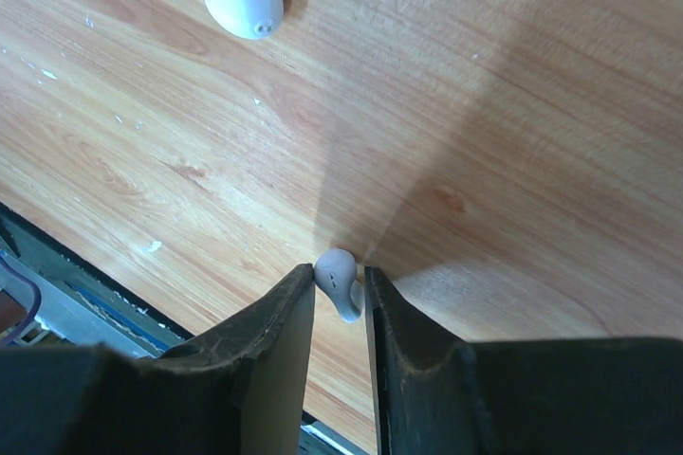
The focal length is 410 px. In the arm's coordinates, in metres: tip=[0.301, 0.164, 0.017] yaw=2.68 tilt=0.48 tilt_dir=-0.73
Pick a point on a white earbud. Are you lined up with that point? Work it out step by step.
White earbud: at (336, 265)
Spot straight below the gripper: (342, 274)
Offset right in the picture: about 0.000 m
Offset up in the picture: about 0.008 m
Picture right, in the arm's axes = (cos(yaw), sin(yaw)) = (cos(2.68), sin(2.68)) = (-0.895, 0.445)
Picture up, in the arm's axes = (-sin(yaw), cos(yaw)) = (-0.445, -0.895)
Move = offset right * picture right + offset up * picture up = 0.000 * (-0.895, 0.445) + 0.008 * (-0.445, -0.895) = (-0.004, -0.007) m
Goal = tip + move = (0.301, 0.164) + (-0.004, -0.007) = (0.297, 0.157) m
Length of the move = sqrt((-0.004)^2 + (-0.007)^2) = 0.008 m
Lined up (within 0.02 m)? 0.008 < 0.02, so yes
